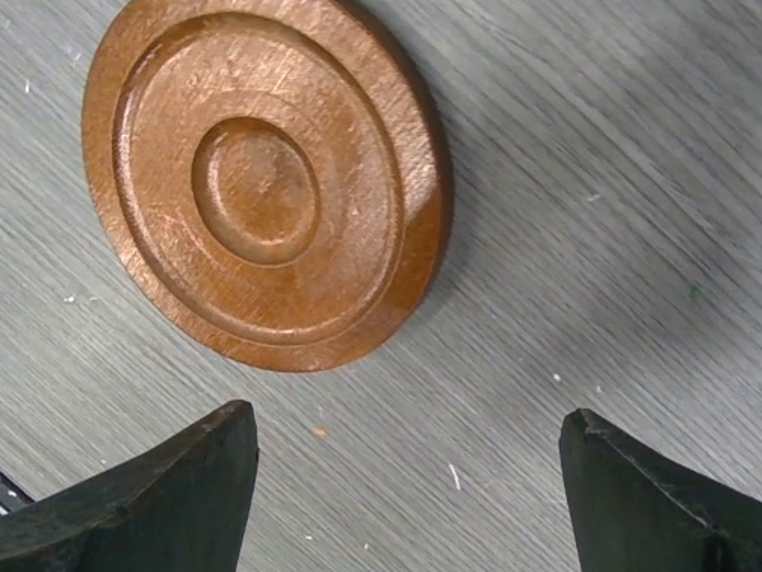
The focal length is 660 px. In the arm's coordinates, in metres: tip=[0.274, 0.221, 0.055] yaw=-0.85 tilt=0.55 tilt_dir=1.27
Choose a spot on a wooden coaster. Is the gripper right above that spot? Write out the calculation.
Wooden coaster: pixel (269, 164)
Going straight down, the gripper lands at: (457, 343)
Offset right in the picture: about -0.053 m
Offset up in the picture: about 0.049 m
Picture right, in the arm's axes = (cos(yaw), sin(yaw)) = (cos(-0.85), sin(-0.85)) = (0.660, -0.751)
Picture up, in the arm's axes = (-sin(yaw), cos(yaw)) = (0.751, 0.660)
Move = offset right * picture right + offset up * picture up = -0.053 * (0.660, -0.751) + 0.049 * (0.751, 0.660) = (0.002, 0.072) m
Target = tip + move = (0.274, 0.221) + (0.002, 0.072) = (0.276, 0.293) m
Length of the move = sqrt(0.002^2 + 0.072^2) = 0.072 m
Lined up (within 0.02 m)? 0.072 >= 0.02, so no
